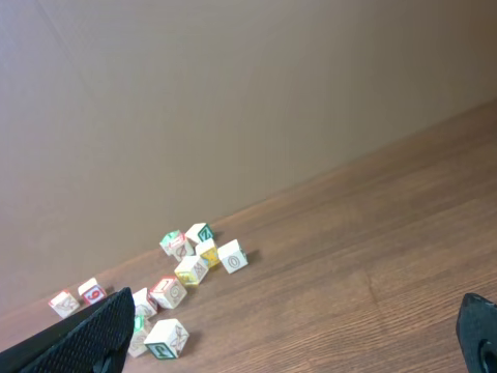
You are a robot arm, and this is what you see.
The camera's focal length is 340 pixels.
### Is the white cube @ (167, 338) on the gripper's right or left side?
Left

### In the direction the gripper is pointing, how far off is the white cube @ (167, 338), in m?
Roughly 0.184 meters

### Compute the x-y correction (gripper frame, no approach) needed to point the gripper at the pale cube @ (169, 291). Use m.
0.172 meters to the left, then 0.244 meters down

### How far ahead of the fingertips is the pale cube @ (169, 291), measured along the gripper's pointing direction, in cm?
Roughly 27.6 centimeters

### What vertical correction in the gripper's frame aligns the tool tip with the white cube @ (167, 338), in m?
0.226 meters down

